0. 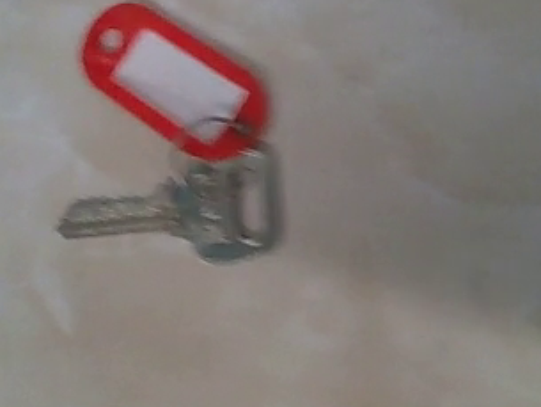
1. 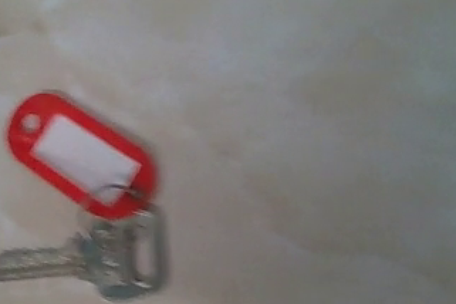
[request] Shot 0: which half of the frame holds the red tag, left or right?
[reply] left
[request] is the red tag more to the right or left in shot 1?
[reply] left
